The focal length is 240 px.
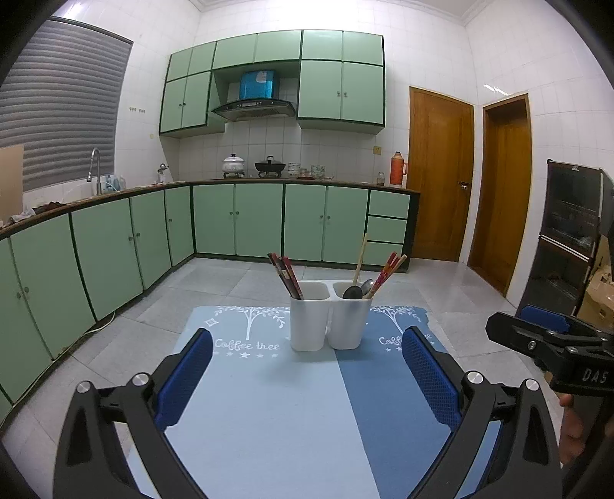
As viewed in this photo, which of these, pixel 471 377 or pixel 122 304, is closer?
pixel 471 377

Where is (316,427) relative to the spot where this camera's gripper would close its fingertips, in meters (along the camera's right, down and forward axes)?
(0.013, 0.206, 0.148)

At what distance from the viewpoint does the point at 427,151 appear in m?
2.20

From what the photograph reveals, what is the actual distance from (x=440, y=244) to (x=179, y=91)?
3.52 m

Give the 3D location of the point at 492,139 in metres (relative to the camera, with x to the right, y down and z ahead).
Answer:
(2.210, -1.445, 1.863)

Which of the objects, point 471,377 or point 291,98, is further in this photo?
point 291,98

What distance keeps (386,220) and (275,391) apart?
1.90 meters

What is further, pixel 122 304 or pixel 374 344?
pixel 122 304

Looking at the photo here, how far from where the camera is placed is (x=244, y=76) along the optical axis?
1.81 meters

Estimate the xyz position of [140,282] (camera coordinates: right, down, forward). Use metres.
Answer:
(-1.217, 0.155, 1.402)

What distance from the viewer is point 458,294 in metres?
1.76

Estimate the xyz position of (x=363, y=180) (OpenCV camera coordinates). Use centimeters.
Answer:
(60.7, -87.2, 238.4)

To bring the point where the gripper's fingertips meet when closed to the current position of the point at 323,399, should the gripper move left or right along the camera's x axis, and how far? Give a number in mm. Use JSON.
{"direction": "right", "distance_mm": 27}

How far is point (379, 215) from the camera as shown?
1.98 meters

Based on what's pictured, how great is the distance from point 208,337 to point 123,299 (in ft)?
5.48

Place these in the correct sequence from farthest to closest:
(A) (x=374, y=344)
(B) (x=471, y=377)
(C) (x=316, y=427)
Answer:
1. (A) (x=374, y=344)
2. (C) (x=316, y=427)
3. (B) (x=471, y=377)

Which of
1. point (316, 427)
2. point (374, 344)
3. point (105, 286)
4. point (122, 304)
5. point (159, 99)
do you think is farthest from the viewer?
point (159, 99)

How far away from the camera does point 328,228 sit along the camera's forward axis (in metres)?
2.07

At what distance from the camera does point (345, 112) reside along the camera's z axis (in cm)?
176.9

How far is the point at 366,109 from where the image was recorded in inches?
68.26

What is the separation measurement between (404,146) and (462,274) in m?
1.55

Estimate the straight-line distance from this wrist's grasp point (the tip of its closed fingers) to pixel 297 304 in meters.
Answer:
0.27

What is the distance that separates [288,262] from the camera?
0.33m

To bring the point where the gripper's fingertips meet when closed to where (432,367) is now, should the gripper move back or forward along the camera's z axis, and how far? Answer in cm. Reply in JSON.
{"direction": "back", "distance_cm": 5.1}

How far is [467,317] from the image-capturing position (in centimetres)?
142.2

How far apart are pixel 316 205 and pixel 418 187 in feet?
4.20

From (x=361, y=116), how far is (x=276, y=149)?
1.00 meters
